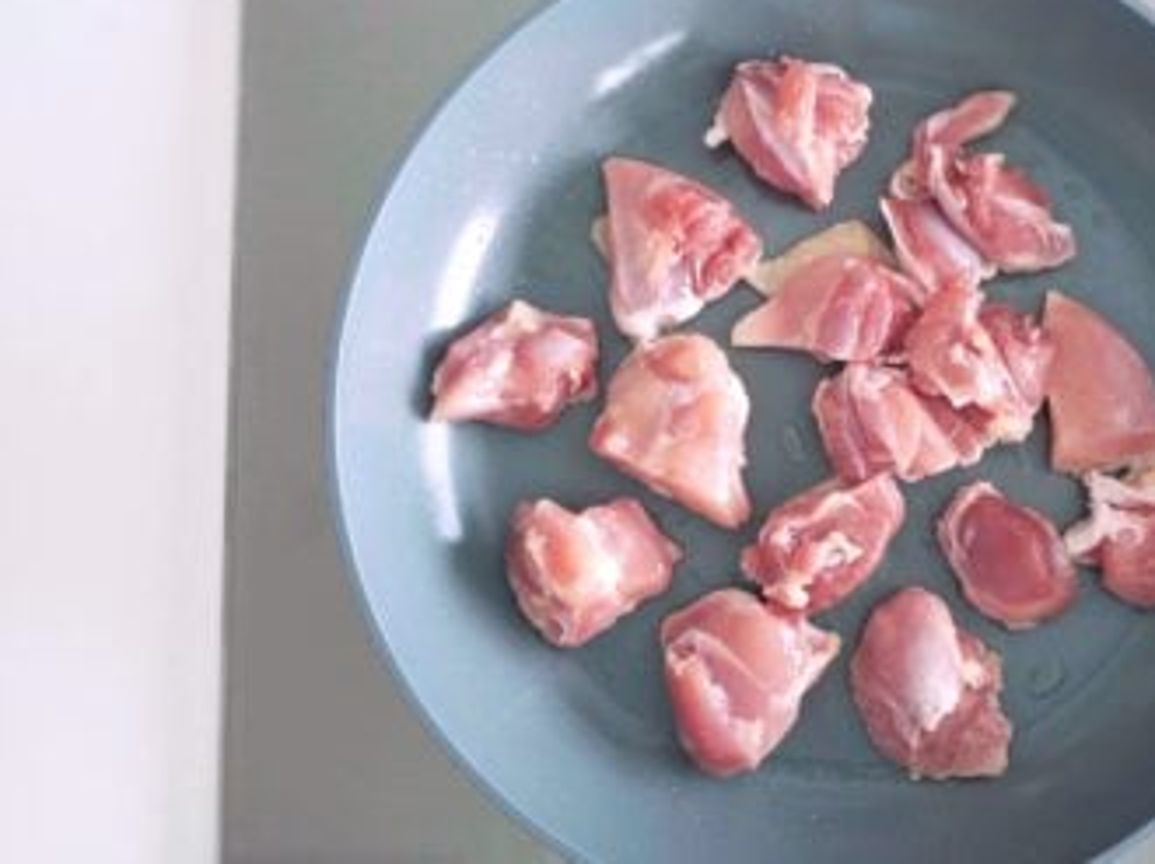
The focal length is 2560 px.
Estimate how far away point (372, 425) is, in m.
0.681
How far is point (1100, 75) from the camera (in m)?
0.712
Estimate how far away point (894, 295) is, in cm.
70.3
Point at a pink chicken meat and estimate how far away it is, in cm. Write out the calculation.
Pixel: (971, 201)
Opposite edges: (925, 120), (1009, 271)
Apparent span = sqrt((1009 - 925)^2 + (271 - 120)^2) = 173 px
Physical span ≈ 4.8 cm
Depth = focal length * physical span / apparent span = 2560 * 4.8 / 173 = 71.0 cm
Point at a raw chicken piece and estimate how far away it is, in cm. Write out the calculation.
Pixel: (680, 425)
Opposite edges: (645, 344), (726, 526)
Apparent span = sqrt((726 - 645)^2 + (526 - 344)^2) = 199 px
Physical span ≈ 5.4 cm
Depth = focal length * physical span / apparent span = 2560 * 5.4 / 199 = 69.5 cm
